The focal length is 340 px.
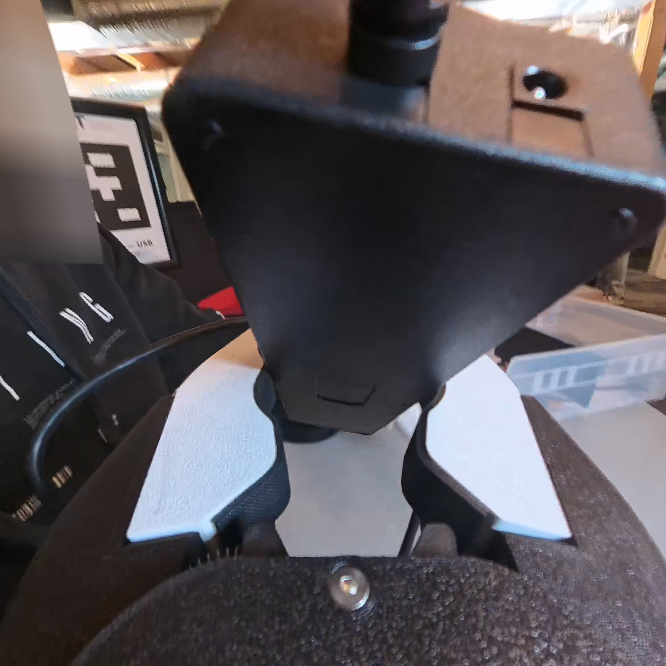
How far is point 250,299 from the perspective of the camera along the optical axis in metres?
0.07

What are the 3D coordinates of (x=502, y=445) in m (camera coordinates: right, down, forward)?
(0.038, 0.026, 0.073)

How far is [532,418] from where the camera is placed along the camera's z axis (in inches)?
3.15

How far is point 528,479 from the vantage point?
0.07m

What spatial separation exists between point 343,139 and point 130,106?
857 mm

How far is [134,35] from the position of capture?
11.128ft

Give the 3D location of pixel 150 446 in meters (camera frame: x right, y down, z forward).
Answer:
(-0.040, 0.026, 0.077)

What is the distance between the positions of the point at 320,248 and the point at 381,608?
0.05 meters

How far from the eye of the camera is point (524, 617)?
1.70 inches

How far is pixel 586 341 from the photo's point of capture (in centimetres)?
54.8

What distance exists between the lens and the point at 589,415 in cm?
41.2

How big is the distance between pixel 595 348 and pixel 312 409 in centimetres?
38.8

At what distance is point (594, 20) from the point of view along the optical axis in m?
3.38

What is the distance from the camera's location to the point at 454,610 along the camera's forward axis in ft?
0.14

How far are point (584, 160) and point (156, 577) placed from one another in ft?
0.26

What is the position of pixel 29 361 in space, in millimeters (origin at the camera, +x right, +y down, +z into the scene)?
(-229, 23, 269)

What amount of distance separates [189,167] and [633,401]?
1.890ft

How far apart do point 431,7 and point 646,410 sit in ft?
1.85
